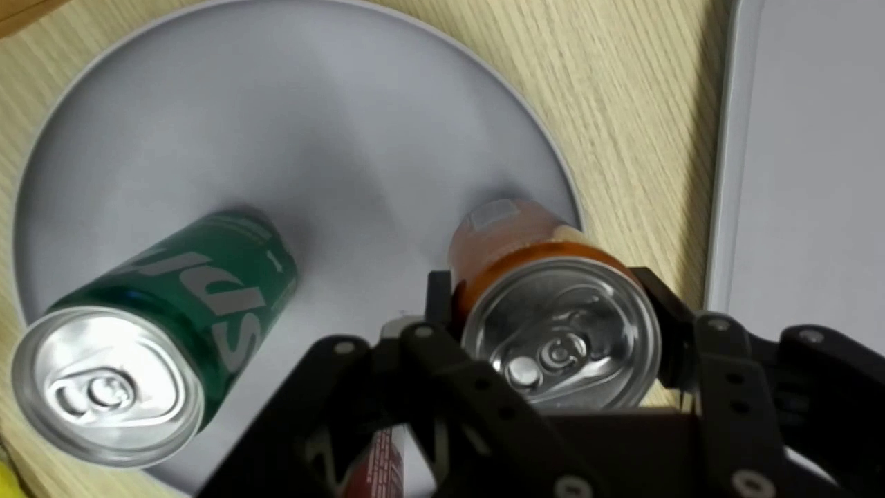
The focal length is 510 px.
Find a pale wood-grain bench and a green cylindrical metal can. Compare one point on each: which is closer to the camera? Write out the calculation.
Pale wood-grain bench: pixel (639, 131), depth ≈ 24.6 cm
Green cylindrical metal can: pixel (173, 328), depth ≈ 14.9 cm
Depths: 14.9 < 24.6
Answer: green cylindrical metal can
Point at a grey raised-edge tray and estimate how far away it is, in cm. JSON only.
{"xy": [809, 159], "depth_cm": 25.3}
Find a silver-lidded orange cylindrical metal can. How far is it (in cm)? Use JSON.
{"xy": [553, 321], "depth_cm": 14.3}
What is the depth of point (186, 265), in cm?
17.6
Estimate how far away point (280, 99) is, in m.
0.23
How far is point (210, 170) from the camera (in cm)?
23.6
